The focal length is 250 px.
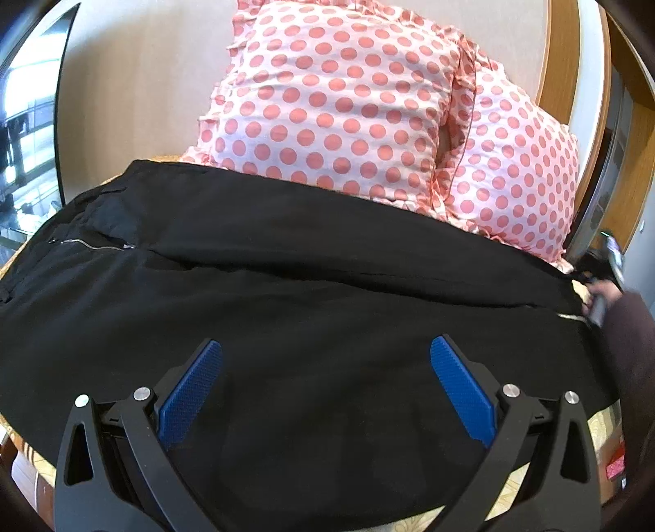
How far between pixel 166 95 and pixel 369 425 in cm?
68.7

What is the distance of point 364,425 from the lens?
12.6 centimetres

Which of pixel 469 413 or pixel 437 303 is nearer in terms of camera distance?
pixel 469 413

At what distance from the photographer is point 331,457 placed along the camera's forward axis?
10.8cm

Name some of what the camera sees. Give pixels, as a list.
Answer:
- zipper [88,244]

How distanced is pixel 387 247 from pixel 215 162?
1.104 feet

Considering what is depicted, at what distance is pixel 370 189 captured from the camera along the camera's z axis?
1.313 ft

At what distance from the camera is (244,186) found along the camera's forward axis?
0.33 meters

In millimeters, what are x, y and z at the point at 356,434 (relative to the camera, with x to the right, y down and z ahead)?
(17, 96, 121)

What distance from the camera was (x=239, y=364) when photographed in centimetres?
13.6

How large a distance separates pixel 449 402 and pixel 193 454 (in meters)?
0.16

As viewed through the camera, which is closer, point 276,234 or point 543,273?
point 276,234

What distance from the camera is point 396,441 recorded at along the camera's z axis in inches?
4.73

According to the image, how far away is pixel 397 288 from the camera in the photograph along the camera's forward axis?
22.8 centimetres

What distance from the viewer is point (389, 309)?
0.21 meters

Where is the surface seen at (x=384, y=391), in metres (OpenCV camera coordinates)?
(0.037, 0.081, 0.148)

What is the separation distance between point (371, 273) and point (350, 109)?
289 millimetres

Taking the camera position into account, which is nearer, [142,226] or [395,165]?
[142,226]
